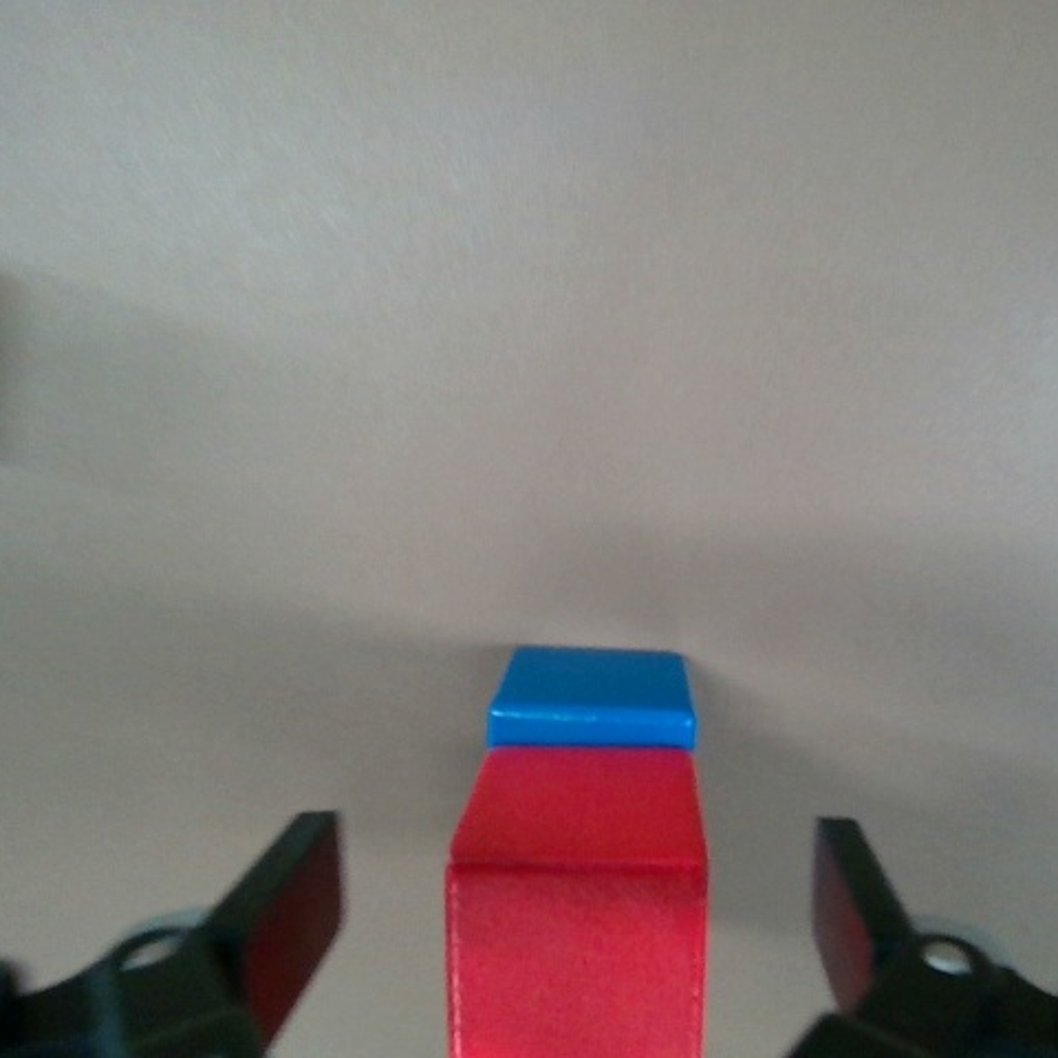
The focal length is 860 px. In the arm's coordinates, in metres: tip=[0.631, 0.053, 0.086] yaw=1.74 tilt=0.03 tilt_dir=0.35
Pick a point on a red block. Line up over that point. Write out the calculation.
Red block: pixel (576, 904)
Going straight down, the gripper lands at: (586, 843)
Offset right in the image ≈ -0.001 m
Offset up in the image ≈ -0.002 m
Image right, in the arm's axes = (cos(yaw), sin(yaw)) = (cos(1.74), sin(1.74)) = (-0.168, 0.986)
Image up, in the arm's axes = (-sin(yaw), cos(yaw)) = (-0.986, -0.168)
Move = offset right × image right + offset up × image up = -0.001 × (-0.168, 0.986) + (-0.002) × (-0.986, -0.168) = (0.002, -0.001) m
New position = tip + move = (0.631, 0.053) + (0.002, -0.001) = (0.633, 0.052) m
Length of the move = √(0.002² + (-0.001)²) = 0.002 m
Lined up before moving (within 0.02 m)? 0.002 < 0.02, so yes
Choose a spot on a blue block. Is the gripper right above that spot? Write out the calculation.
Blue block: pixel (589, 695)
Going straight down, the gripper lands at: (586, 843)
Offset right in the image ≈ -0.001 m
Offset up in the image ≈ 0.013 m
Image right, in the arm's axes = (cos(yaw), sin(yaw)) = (cos(1.74), sin(1.74)) = (-0.168, 0.986)
Image up, in the arm's axes = (-sin(yaw), cos(yaw)) = (-0.986, -0.168)
Move = offset right × image right + offset up × image up = -0.001 × (-0.168, 0.986) + 0.013 × (-0.986, -0.168) = (-0.013, -0.003) m
New position = tip + move = (0.631, 0.053) + (-0.013, -0.003) = (0.618, 0.050) m
Length of the move = √((-0.013)² + (-0.003)²) = 0.013 m
Lined up (within 0.02 m)? 0.013 < 0.02, so yes
